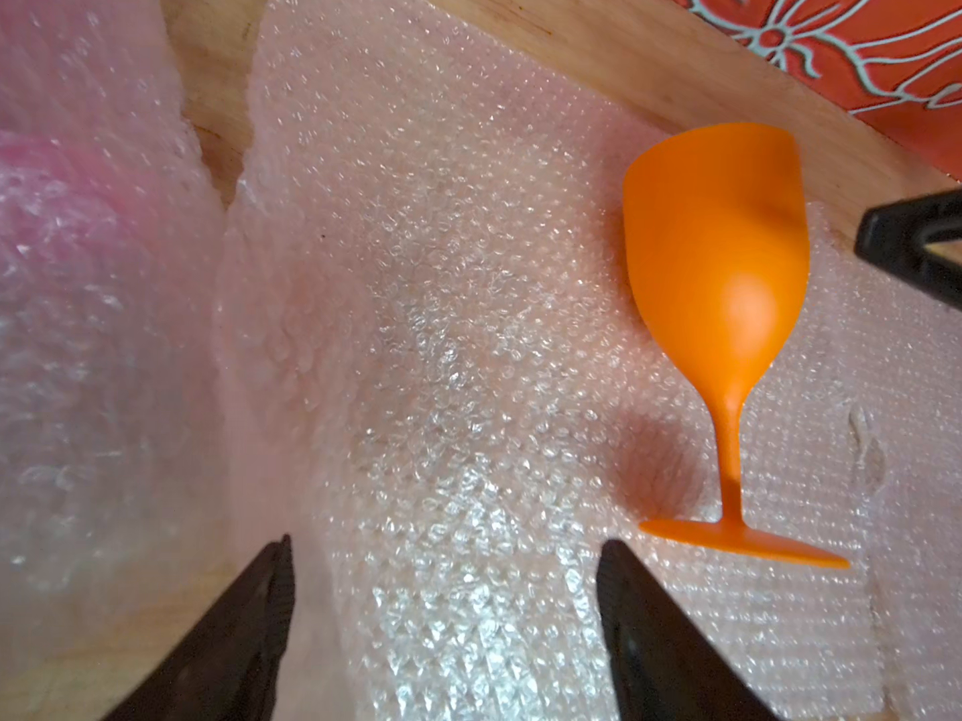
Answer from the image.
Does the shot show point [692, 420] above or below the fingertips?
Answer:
Above
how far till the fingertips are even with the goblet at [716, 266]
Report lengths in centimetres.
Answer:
About 12.2 cm
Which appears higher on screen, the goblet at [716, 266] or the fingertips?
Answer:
The goblet at [716, 266]
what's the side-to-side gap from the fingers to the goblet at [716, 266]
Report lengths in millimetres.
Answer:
119 mm to the right
